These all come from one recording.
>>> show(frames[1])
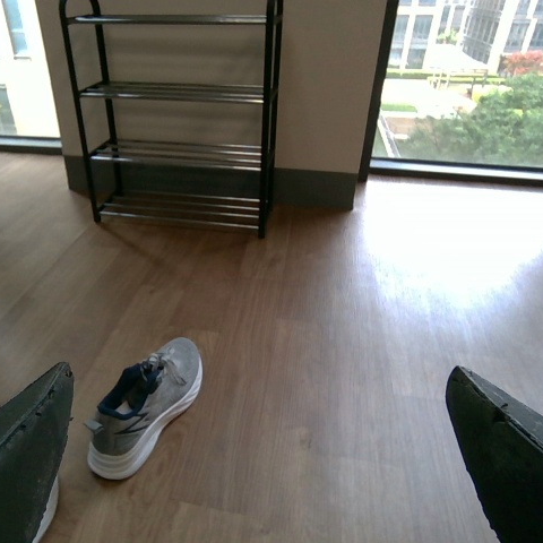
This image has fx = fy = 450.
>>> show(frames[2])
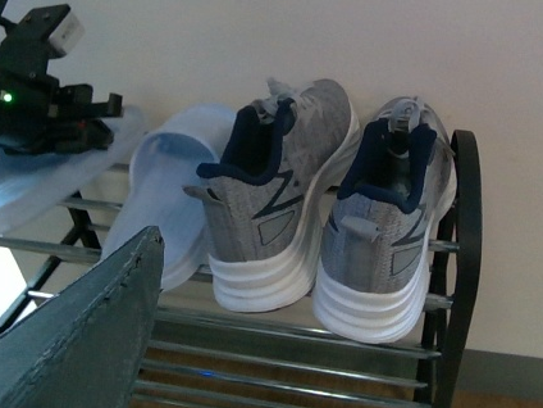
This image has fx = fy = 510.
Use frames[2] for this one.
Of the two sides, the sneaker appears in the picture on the right.
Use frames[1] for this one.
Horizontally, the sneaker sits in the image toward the left.
